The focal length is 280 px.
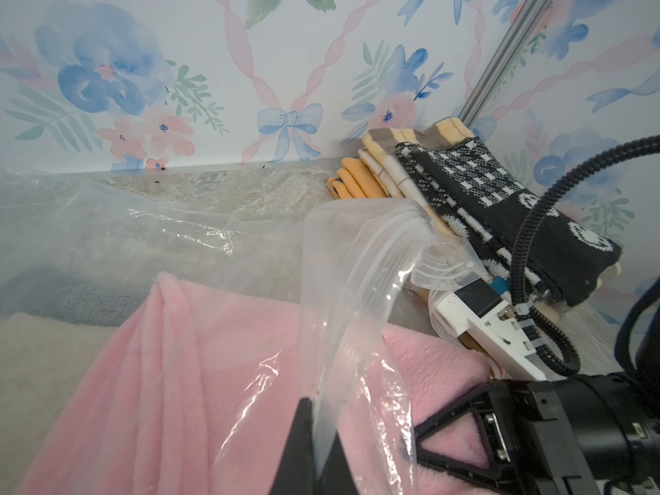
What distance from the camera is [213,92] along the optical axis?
0.470 m

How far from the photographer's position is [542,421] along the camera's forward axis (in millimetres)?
177

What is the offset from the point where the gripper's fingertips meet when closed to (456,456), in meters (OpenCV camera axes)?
(0.098, 0.092, 0.112)

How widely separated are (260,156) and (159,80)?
0.711ft

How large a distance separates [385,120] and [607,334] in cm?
59.9

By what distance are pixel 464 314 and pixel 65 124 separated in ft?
1.925

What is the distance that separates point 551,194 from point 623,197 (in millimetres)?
546

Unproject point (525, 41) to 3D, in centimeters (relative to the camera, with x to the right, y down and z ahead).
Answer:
(44.1, -43.9, 66.4)

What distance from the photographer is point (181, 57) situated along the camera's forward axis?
417mm

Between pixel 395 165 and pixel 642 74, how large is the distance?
17.78 inches

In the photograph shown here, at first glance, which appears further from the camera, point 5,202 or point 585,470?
point 5,202

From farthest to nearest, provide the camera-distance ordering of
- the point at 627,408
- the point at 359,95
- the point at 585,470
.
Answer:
the point at 359,95
the point at 627,408
the point at 585,470

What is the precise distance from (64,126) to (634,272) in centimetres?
102.6

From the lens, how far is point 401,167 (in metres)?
0.511

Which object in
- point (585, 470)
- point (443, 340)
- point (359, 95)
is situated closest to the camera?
point (585, 470)

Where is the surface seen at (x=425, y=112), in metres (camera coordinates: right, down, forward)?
(0.242, -0.323, 0.731)

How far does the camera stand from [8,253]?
32.3 centimetres

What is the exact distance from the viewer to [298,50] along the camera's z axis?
0.490 metres

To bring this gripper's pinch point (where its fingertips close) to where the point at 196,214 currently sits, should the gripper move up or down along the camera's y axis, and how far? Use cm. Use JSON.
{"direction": "up", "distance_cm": 10.2}

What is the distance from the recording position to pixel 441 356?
250 millimetres

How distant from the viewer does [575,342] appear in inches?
19.87

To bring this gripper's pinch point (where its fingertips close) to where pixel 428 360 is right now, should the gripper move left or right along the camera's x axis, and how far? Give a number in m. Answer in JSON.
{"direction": "right", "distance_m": 0.091}

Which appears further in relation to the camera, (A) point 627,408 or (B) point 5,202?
(B) point 5,202

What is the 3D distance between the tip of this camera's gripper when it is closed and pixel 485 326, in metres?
0.192

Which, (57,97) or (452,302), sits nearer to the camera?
(452,302)

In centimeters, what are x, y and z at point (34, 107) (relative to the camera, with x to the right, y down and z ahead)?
(-42.2, -18.8, 37.3)

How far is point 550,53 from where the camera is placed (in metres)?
0.631
